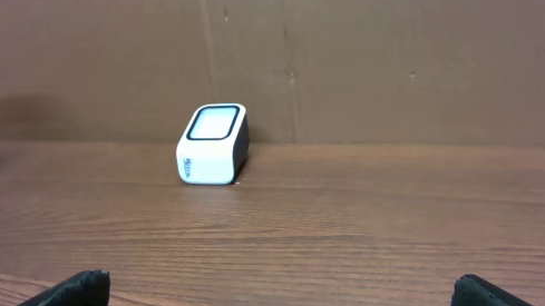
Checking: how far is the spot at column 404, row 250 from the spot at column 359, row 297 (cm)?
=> 7.9 centimetres
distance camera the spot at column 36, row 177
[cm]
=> 64.2 centimetres
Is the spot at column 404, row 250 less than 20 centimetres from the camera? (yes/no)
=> No
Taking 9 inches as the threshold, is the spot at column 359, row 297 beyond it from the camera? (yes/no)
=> Yes
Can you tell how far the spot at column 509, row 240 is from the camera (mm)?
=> 358 millimetres
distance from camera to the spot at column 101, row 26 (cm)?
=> 67.2 centimetres
